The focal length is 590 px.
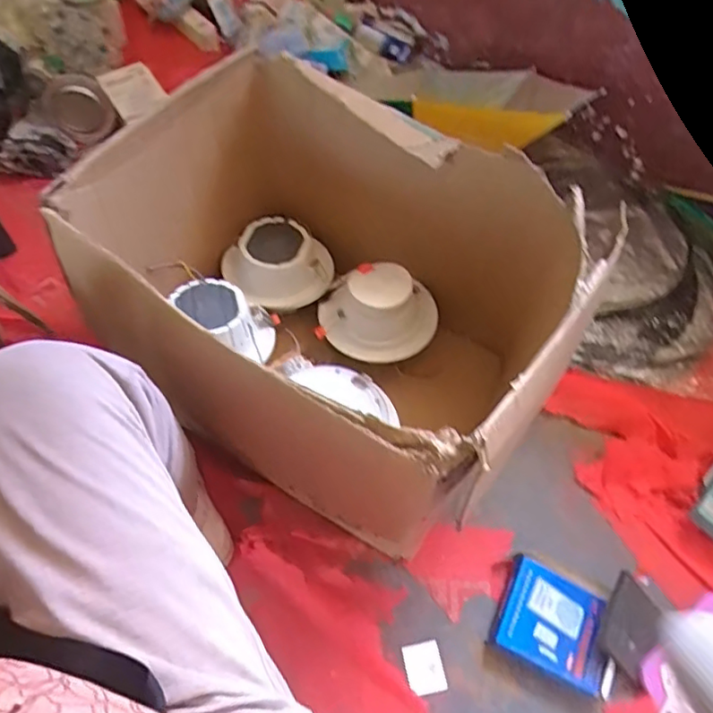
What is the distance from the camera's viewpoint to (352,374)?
0.845 meters

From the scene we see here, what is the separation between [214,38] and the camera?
1.429 meters

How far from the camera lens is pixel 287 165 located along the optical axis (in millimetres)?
886

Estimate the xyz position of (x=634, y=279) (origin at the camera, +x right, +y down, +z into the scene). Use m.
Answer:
(0.503, -0.140, 1.062)

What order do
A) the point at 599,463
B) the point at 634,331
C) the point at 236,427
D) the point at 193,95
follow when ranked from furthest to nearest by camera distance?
the point at 634,331, the point at 599,463, the point at 193,95, the point at 236,427

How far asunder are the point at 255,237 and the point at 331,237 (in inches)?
5.50

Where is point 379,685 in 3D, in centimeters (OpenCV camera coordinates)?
(2.8, 40.0, 71.4)

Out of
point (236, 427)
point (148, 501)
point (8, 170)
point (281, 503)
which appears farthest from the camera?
point (8, 170)

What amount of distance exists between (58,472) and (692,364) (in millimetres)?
1010

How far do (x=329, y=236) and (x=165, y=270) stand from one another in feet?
0.949

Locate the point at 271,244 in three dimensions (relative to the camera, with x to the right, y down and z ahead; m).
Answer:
(-0.136, -0.181, 0.945)

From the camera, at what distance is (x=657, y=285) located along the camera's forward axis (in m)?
1.066

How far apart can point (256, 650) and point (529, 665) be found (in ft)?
1.605

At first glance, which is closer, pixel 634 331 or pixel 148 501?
pixel 148 501

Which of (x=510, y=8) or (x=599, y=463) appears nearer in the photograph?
(x=599, y=463)

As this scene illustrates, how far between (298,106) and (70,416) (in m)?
0.600

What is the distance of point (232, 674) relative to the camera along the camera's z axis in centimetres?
35.0

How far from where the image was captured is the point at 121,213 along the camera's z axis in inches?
28.60

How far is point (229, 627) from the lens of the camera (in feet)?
1.224

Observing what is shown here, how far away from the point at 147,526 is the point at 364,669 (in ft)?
1.542

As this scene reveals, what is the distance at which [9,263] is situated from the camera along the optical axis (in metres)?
1.080

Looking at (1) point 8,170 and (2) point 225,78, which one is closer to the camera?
(2) point 225,78

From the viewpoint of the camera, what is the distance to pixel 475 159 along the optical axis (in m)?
0.774
